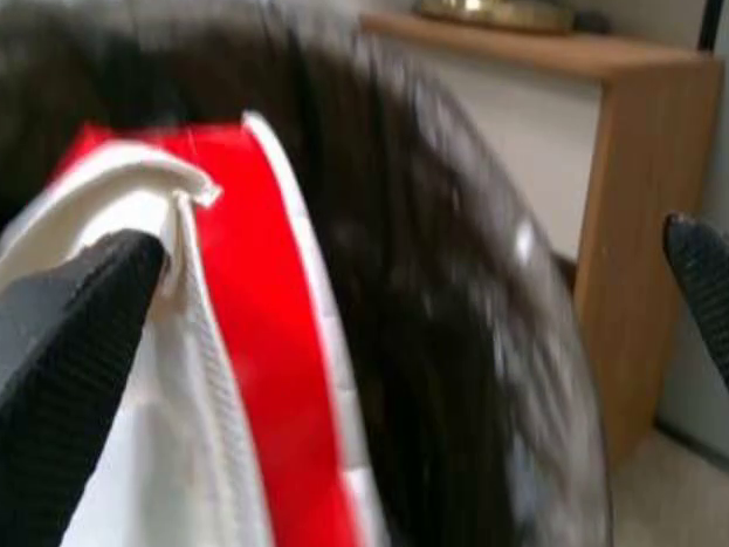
[INFO] depth reading for the spot at (50, 404): 3.3 in
[INFO] the spot at (43, 320) camera distance: 3.4 in
[INFO] the spot at (29, 519) z-depth: 3.1 in
